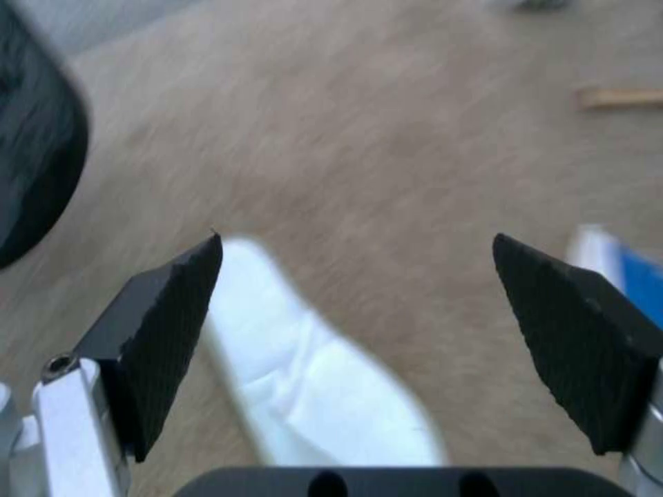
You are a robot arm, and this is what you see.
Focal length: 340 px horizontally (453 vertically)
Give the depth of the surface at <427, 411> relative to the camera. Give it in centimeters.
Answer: About 26.0 cm from the camera.
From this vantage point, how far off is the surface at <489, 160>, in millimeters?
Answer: I'd estimate 382 mm.
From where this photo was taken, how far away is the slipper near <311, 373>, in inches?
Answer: Maybe 10.1 in.
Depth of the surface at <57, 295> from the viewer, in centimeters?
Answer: Depth: 33.4 cm.
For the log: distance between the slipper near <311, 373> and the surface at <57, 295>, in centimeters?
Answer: It comes to 27.7 cm.
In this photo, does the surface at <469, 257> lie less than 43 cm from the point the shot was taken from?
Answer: Yes
